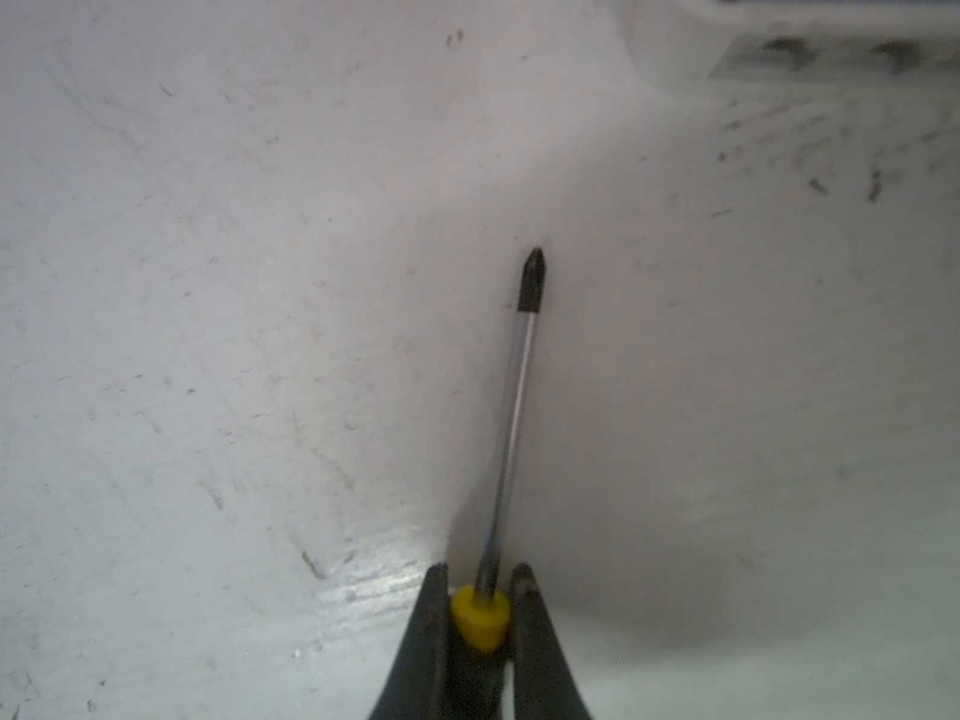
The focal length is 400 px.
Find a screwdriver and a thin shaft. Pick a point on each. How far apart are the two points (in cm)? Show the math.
Screwdriver: at (479, 603), depth ≈ 8.7 cm
Thin shaft: at (535, 266), depth ≈ 8.5 cm
Gap in the image plane ≈ 6.9 cm
Depth gap = 8.7 − 8.5 = 0.2 cm
Total distance = √(gap in the image plane² + depth gap²) = √(6.9² + 0.2²) = 6.9 cm
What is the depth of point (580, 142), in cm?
8.4
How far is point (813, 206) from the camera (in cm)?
7.9
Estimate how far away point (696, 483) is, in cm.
8.8
